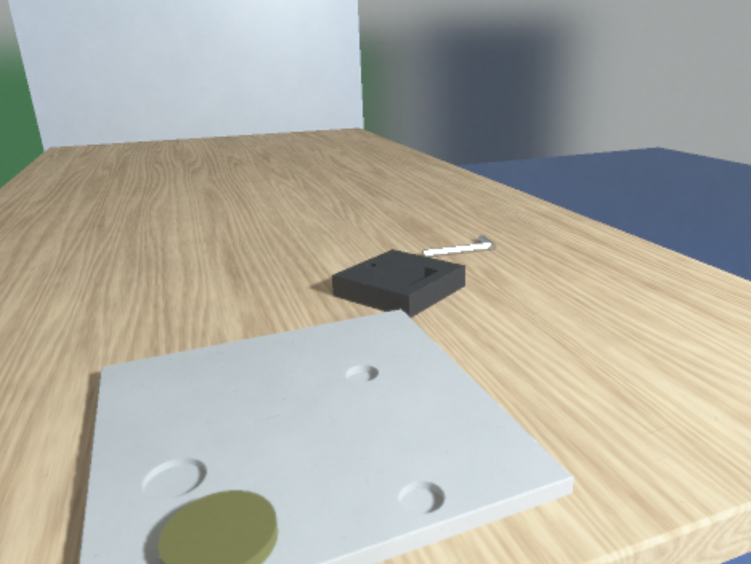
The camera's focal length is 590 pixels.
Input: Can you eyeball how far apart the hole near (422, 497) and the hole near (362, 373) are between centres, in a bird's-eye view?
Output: about 10.7 cm
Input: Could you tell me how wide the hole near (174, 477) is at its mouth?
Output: about 2.7 cm
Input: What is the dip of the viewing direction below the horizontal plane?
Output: about 21 deg
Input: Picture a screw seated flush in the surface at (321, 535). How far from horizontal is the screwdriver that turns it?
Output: about 90 deg
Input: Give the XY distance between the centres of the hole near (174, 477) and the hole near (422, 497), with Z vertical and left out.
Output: about 11.0 cm
